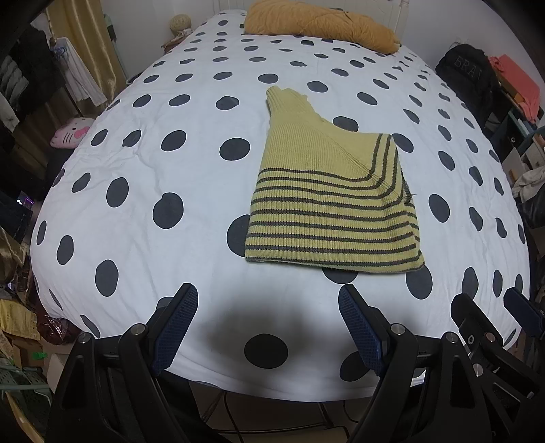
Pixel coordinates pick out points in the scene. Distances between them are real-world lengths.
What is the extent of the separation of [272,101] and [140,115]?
0.374m

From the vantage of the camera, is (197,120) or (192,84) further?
(192,84)

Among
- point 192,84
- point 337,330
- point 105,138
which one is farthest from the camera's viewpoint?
point 192,84

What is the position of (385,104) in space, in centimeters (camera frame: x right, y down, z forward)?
(33.3, -35.4, 45.9)

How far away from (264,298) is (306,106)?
1.187 ft

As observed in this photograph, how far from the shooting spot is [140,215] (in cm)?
32.0

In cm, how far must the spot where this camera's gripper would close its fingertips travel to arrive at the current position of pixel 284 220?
15.4

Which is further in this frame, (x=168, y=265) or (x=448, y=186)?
(x=448, y=186)

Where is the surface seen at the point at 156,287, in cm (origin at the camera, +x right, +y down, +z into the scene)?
(-16.8, 8.7, 27.3)

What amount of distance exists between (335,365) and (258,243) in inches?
8.28

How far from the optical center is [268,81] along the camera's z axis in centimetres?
49.0

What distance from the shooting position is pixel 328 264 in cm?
26.6

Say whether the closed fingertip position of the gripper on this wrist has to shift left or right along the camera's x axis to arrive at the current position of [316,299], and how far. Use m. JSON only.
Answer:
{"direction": "right", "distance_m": 0.065}

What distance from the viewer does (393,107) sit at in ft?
1.496

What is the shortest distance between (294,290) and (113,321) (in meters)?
0.296

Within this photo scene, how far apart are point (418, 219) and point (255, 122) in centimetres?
37.8

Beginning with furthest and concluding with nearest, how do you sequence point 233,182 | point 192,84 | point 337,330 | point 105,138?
point 192,84 > point 105,138 > point 233,182 > point 337,330

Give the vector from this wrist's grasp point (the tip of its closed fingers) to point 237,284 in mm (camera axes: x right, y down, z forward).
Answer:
(-43, 42, 148)

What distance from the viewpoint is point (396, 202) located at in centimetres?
26.2

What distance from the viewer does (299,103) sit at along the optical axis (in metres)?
0.374

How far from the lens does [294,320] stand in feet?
0.857

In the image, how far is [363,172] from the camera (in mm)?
290

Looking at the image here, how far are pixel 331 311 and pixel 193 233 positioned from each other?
0.759 ft

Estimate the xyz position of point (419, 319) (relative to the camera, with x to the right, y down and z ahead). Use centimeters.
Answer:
(23.8, 14.4, 24.8)

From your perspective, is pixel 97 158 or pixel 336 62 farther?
pixel 336 62

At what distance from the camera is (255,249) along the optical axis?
0.276 m

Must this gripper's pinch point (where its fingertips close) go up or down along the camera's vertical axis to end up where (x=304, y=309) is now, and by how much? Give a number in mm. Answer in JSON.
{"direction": "down", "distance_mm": 74}
